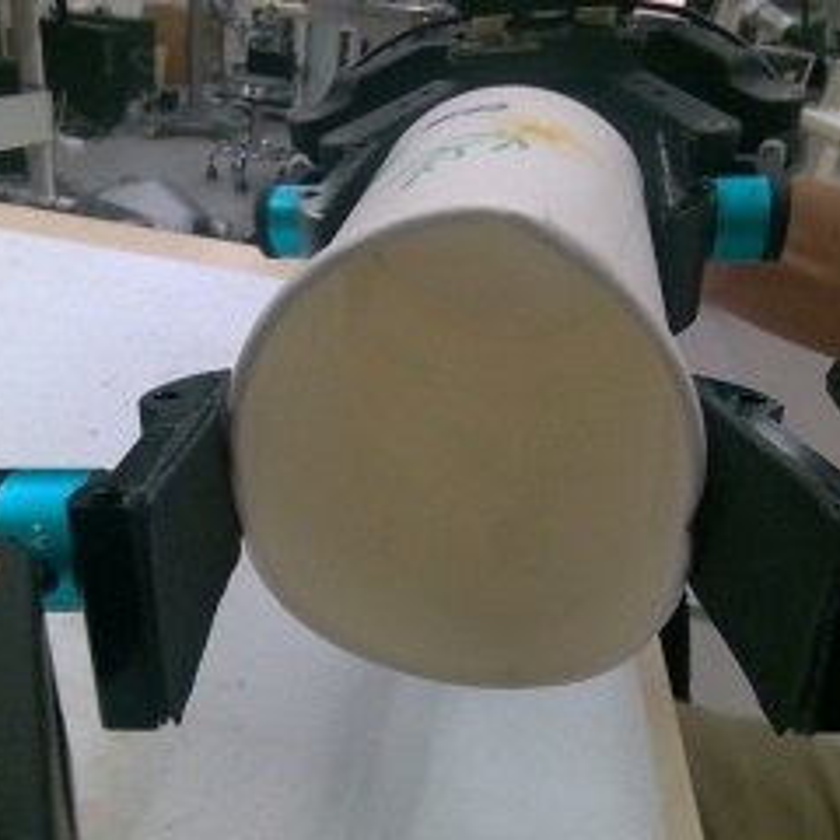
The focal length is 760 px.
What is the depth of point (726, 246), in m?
0.131
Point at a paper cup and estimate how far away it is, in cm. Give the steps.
Pixel: (470, 446)
Edge pixels: (236, 386), (691, 386)
Apparent size = 691 − 236 = 455 px
True size ≈ 5.2 cm
Distance = focal length × true size / apparent size = 760 × 5.2 / 455 = 8.7 cm
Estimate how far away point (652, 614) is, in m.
0.091
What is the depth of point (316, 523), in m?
0.096
